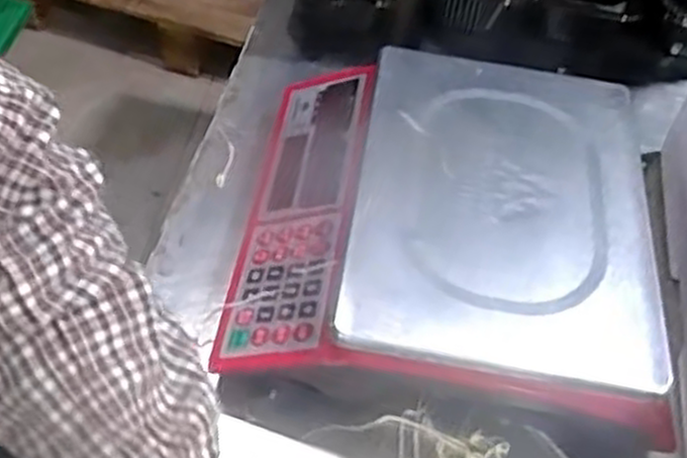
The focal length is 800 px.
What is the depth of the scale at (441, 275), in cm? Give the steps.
Edges: (223, 301), (674, 380)
Actual span ≈ 36.0 cm
Span in pixels = √((674 − 223)² + (380 − 301)²) = 458 px
Depth = focal length × actual span ÷ span in pixels = 800 × 36.0 ÷ 458 = 62.9 cm
